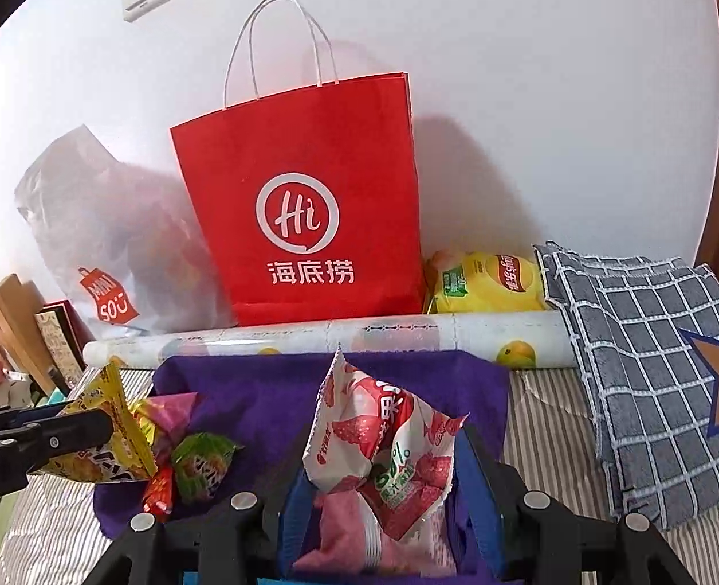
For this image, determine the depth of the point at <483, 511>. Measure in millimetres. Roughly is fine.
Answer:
72
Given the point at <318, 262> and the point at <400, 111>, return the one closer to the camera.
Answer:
point at <400, 111>
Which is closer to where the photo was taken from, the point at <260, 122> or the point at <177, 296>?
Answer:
point at <260, 122>
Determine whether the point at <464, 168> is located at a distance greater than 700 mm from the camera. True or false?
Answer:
false
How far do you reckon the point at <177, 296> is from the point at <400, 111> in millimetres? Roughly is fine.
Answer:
324
